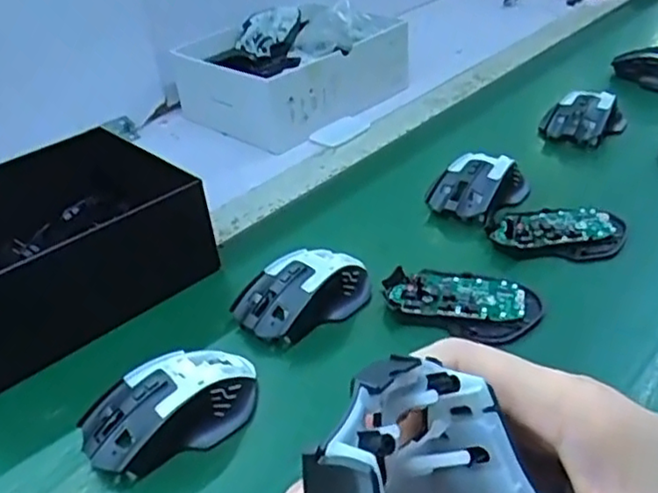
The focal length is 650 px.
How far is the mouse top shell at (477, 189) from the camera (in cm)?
61.6
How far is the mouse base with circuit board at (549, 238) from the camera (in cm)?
56.2
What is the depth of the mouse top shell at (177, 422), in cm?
42.3
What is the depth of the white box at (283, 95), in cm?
84.9
